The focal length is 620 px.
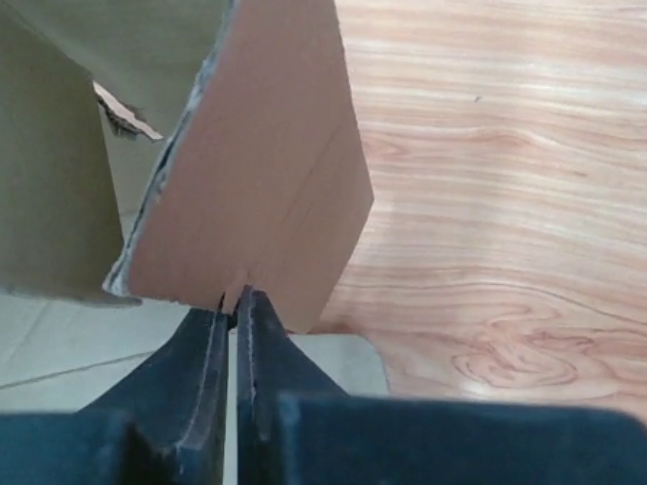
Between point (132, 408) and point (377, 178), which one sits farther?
point (377, 178)

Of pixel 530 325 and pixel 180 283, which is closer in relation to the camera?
pixel 180 283

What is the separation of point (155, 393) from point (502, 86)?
0.23 meters

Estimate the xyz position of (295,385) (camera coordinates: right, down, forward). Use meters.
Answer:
(-0.004, 0.020, 0.089)

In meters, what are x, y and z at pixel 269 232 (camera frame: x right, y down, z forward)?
(-0.013, -0.002, 0.144)

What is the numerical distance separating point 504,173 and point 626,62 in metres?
0.07

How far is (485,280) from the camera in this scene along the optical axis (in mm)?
264

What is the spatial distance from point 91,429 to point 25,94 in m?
0.12

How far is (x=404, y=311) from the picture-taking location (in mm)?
263

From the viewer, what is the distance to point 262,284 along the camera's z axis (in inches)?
6.08

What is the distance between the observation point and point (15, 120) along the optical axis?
0.13 meters

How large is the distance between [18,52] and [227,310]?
3.03 inches

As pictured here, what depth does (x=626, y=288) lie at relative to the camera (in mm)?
262

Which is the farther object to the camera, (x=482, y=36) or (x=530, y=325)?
(x=482, y=36)

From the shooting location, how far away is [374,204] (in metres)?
0.27

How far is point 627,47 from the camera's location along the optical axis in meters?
0.28

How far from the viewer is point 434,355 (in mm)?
260

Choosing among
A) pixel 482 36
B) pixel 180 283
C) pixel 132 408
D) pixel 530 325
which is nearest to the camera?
pixel 132 408

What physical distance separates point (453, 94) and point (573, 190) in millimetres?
63

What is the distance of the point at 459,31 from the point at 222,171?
20.7 centimetres

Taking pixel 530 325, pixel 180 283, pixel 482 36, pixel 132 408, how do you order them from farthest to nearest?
pixel 482 36, pixel 530 325, pixel 180 283, pixel 132 408

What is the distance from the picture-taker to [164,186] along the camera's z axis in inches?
3.56

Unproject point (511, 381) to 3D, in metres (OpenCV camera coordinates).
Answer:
(0.072, 0.054, 0.258)
